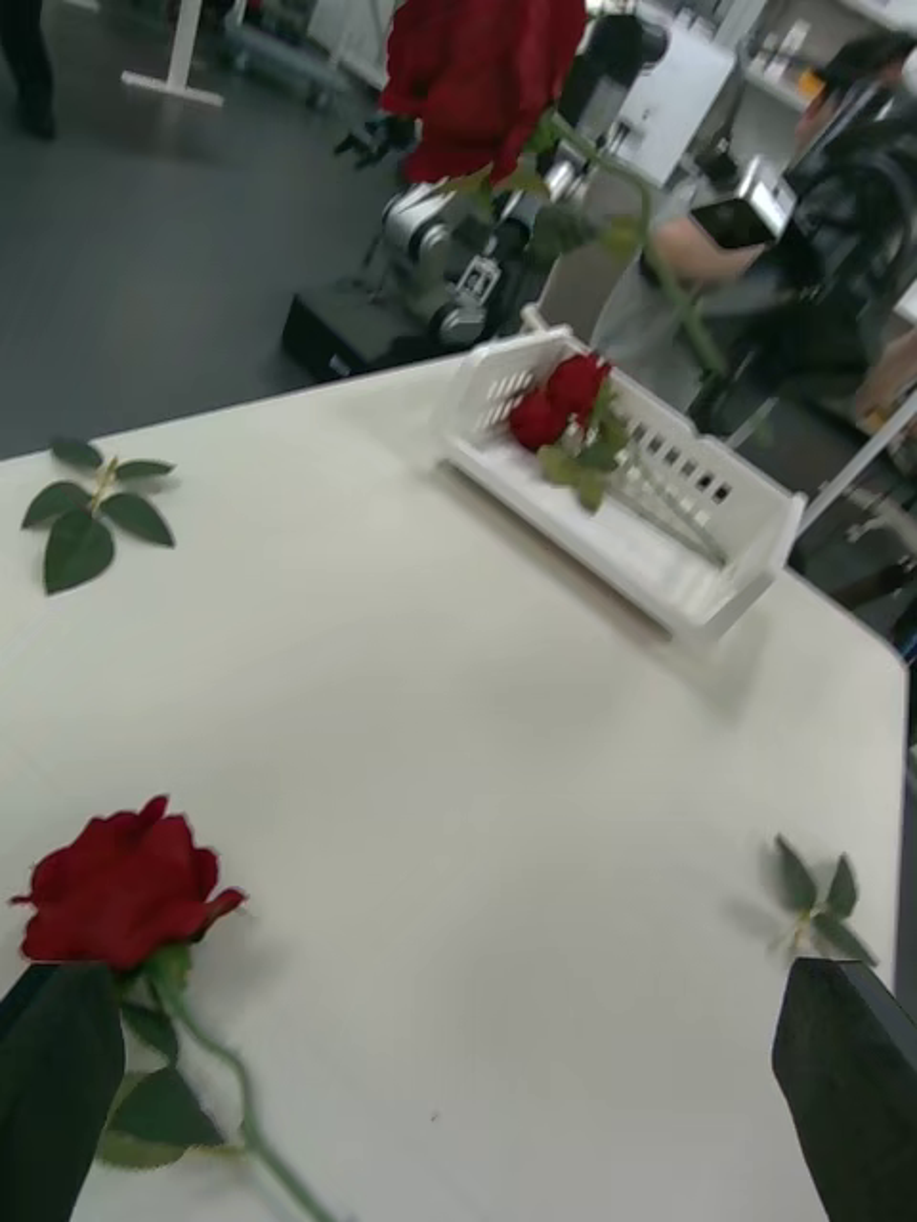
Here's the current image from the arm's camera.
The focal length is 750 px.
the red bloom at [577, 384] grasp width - 5.6 centimeters
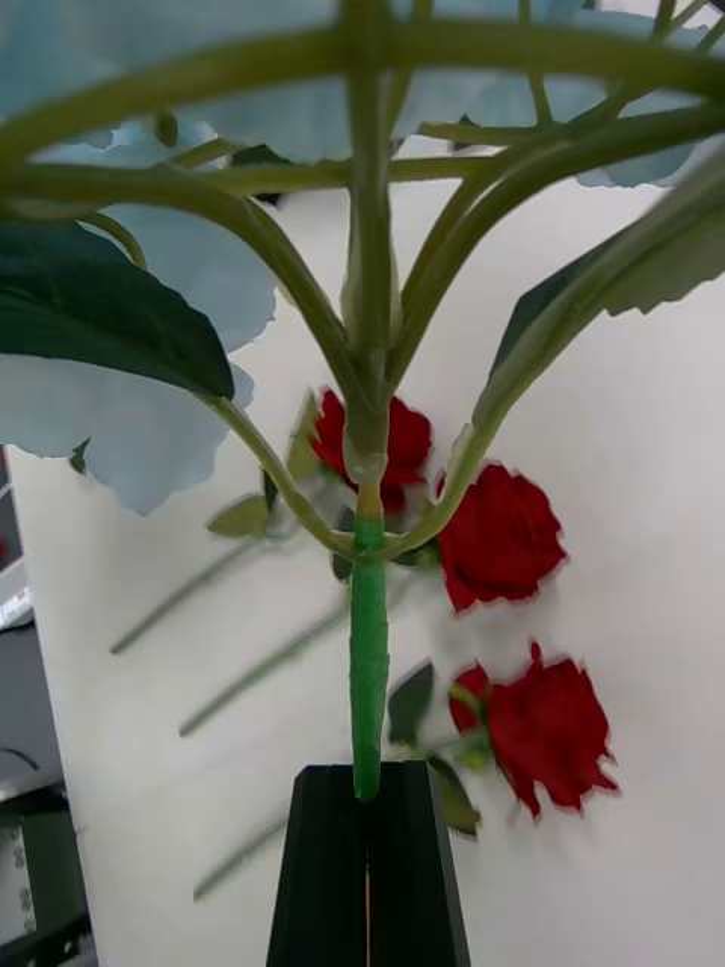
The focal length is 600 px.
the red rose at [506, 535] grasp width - 7.1 centimeters
